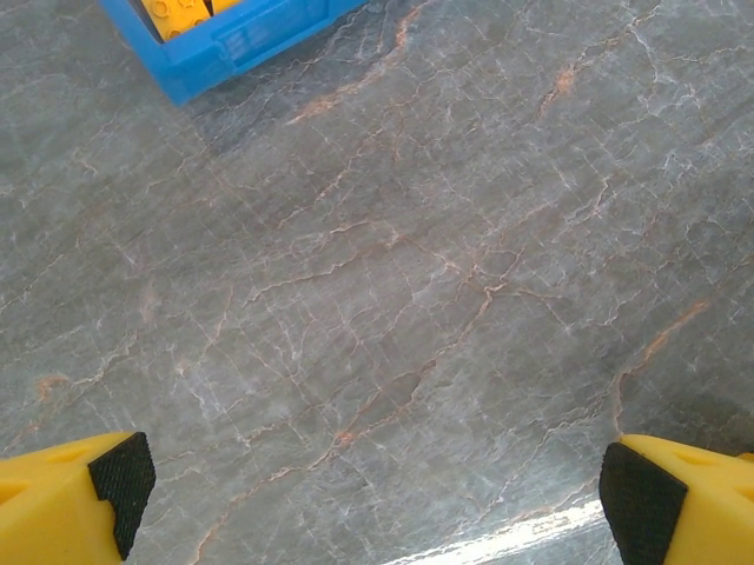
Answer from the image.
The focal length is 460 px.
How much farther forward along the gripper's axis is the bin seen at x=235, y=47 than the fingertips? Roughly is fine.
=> 0.23 metres.
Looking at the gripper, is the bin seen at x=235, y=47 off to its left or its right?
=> Left.
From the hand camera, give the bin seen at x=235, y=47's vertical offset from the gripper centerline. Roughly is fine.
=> 0.08 metres up.
